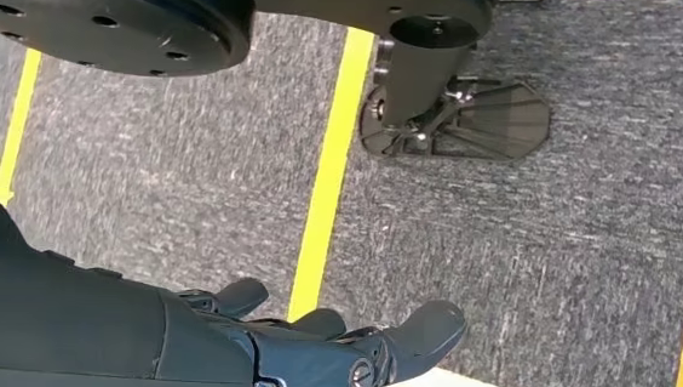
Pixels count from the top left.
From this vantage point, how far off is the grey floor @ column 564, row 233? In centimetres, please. 50.8 cm
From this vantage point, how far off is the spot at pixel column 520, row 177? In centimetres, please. 53.4 cm
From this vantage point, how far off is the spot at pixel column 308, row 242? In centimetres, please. 64.9 cm
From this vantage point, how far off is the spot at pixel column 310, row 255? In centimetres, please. 64.4 cm
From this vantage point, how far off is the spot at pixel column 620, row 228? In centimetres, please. 48.5 cm
